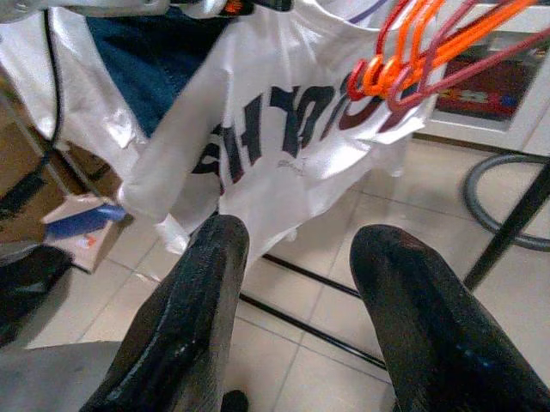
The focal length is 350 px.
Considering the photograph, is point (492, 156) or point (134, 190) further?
point (492, 156)

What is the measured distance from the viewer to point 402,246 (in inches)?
3.16

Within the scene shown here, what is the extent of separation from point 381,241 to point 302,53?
35.4 centimetres

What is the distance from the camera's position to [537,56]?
2.841 ft

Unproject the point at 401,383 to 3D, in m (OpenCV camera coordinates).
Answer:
(0.027, 0.038, 0.072)

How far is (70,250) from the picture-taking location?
1079mm

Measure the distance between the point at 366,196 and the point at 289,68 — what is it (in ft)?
2.315

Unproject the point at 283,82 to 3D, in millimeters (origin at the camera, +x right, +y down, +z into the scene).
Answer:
(11, -136, 395)

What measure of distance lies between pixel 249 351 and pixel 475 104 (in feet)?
3.083

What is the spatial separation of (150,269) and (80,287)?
21.0 cm

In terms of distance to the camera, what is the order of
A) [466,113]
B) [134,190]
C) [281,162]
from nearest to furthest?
1. [134,190]
2. [281,162]
3. [466,113]

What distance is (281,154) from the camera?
1.574ft

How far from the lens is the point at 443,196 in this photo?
990 mm

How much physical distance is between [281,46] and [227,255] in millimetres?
336

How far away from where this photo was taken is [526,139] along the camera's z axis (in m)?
0.998

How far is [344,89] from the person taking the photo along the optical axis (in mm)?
477

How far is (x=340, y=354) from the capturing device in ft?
2.606

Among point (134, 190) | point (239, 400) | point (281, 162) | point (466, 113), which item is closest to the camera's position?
point (134, 190)

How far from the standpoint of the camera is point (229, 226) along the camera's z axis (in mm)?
93

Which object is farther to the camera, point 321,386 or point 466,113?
point 466,113

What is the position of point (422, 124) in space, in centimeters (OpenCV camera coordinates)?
(23.7, -12.3, 55.4)

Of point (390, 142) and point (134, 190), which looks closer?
point (134, 190)

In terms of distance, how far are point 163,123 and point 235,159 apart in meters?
0.097
